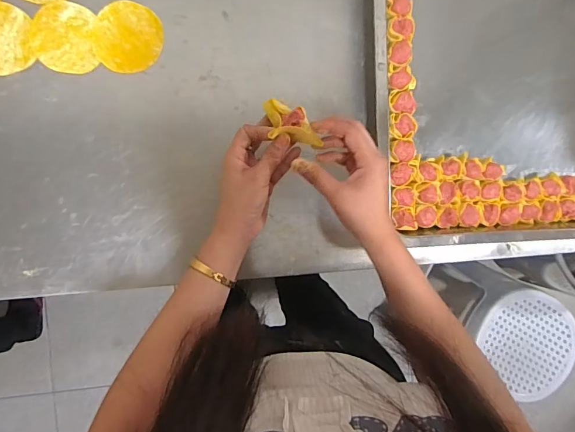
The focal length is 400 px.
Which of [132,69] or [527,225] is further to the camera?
[527,225]

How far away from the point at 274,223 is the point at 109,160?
8.59 inches

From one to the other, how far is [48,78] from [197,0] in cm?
20.4

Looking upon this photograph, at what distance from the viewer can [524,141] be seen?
572 millimetres

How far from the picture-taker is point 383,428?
224mm

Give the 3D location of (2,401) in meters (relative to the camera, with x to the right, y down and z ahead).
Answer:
(-0.880, 0.572, 1.214)

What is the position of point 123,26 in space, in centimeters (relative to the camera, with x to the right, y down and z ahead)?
(-19.9, -22.9, 49.3)

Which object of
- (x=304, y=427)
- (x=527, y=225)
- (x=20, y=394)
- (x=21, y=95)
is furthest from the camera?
(x=20, y=394)

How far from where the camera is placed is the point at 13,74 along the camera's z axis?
48.2 cm

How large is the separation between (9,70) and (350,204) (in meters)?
0.43

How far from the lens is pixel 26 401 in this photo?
4.045 feet

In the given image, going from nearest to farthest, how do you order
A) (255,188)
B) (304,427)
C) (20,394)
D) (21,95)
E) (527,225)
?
(304,427), (255,188), (21,95), (527,225), (20,394)

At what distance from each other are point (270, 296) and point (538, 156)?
0.96 meters

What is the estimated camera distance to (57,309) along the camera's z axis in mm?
1215

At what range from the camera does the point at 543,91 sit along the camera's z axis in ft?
1.91

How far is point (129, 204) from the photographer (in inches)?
19.62

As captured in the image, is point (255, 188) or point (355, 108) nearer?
point (255, 188)

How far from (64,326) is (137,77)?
103.3cm

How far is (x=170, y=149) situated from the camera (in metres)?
0.51

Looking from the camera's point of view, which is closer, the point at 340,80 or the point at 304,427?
the point at 304,427

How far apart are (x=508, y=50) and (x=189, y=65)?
441mm

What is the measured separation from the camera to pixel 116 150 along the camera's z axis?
0.50 metres

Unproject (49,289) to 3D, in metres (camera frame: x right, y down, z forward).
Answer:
(-0.295, 0.091, 0.492)
